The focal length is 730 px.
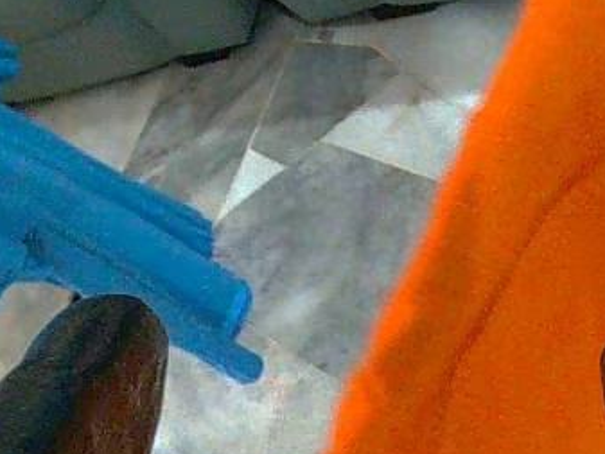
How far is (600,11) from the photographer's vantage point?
13.0cm

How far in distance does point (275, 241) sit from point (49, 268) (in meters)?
0.386

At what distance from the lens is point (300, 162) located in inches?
44.12

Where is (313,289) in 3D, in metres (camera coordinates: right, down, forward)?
(0.016, 0.089, 0.999)

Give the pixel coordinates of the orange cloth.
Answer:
(593,323)

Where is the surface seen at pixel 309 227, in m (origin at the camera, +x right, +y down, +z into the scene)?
(0.011, 0.002, 1.053)

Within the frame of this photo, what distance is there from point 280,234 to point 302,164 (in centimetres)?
11.6

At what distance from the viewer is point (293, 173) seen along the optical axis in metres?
1.119

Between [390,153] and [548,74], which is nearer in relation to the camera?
[548,74]

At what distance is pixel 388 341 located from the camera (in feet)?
0.390

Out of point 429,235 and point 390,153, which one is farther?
point 390,153

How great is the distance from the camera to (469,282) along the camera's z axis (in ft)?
0.396

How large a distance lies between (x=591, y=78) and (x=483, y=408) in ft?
0.206

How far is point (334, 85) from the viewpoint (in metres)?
1.162

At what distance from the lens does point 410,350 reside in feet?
0.390

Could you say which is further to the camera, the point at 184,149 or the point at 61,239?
the point at 184,149

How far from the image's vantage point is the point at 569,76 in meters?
0.128

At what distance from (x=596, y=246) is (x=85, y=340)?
9.7 cm
